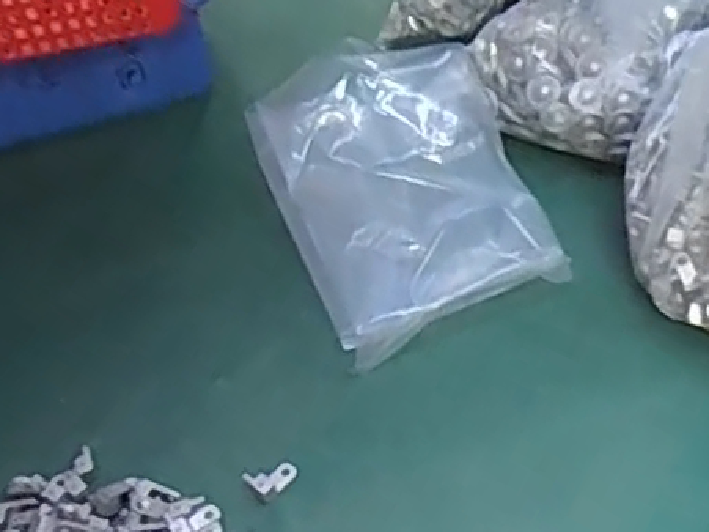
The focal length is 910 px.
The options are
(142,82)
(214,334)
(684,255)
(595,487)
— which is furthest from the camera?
(142,82)

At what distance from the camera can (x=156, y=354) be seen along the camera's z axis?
0.543 m

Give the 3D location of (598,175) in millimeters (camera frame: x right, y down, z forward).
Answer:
(163, -60, 595)

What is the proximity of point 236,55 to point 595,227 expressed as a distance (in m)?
0.299

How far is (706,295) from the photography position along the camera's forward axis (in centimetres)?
47.5

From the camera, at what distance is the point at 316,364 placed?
20.60 inches

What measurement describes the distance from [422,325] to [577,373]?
91mm

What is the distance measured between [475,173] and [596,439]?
7.05 inches

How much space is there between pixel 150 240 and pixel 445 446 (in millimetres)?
278

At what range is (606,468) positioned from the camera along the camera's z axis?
44.8cm

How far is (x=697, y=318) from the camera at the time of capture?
48.5cm

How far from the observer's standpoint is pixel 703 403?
0.472 meters

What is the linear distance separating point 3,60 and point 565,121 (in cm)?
36.2

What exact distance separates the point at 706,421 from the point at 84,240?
426mm

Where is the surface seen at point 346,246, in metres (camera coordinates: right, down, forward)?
(-0.003, -0.012, 0.549)

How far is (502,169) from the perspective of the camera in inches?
21.80

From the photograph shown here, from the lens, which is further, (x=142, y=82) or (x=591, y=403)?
(x=142, y=82)

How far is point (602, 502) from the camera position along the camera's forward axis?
43.7 cm

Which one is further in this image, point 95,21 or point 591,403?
point 95,21

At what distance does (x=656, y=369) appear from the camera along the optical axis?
1.598 ft

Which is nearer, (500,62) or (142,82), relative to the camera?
(500,62)

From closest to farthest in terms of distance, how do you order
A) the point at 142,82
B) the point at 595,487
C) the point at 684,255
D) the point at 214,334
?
the point at 595,487 < the point at 684,255 < the point at 214,334 < the point at 142,82

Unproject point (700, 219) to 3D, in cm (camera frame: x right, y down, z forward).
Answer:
(19.1, -2.6, 48.7)
